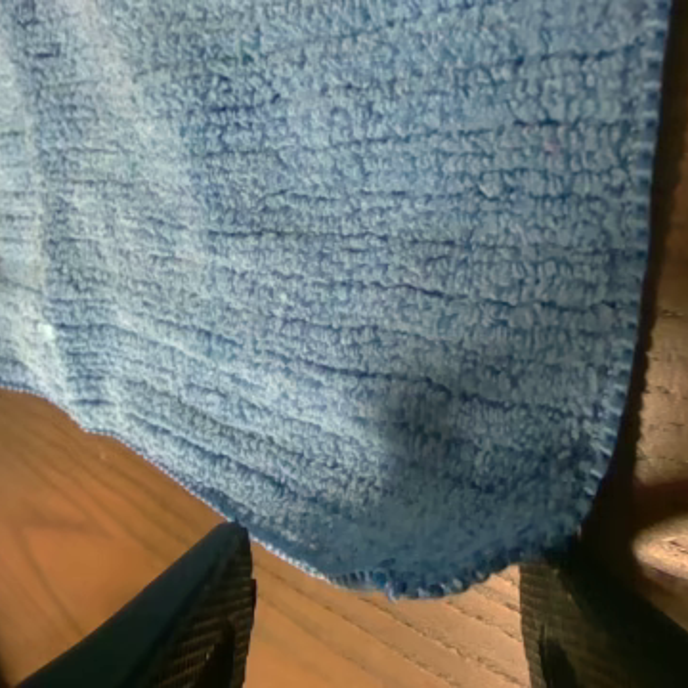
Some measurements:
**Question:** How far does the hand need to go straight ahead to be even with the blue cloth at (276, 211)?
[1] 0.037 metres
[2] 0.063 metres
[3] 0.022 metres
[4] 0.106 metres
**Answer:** [1]

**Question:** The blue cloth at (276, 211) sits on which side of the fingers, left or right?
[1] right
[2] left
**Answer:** [2]

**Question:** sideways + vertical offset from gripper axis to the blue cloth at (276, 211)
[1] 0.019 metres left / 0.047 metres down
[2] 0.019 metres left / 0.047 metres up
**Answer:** [2]

